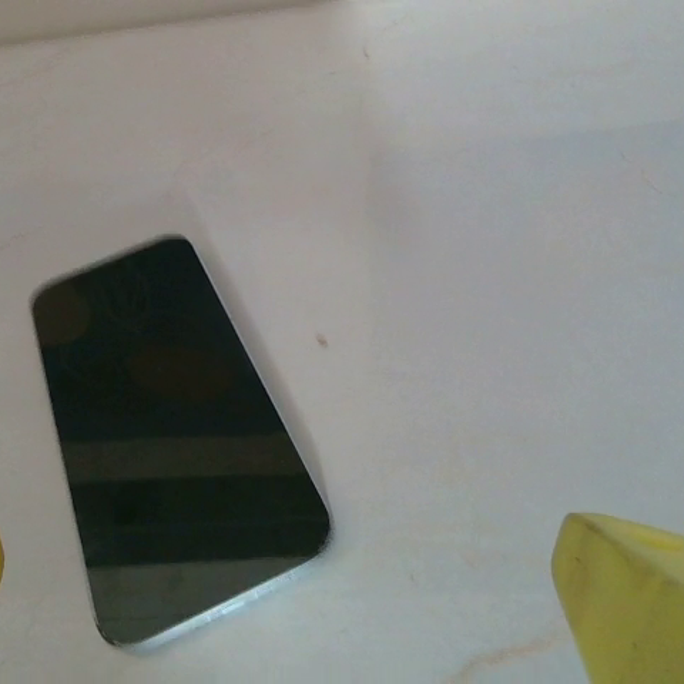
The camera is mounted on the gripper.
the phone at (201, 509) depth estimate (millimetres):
162
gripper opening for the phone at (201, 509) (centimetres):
7
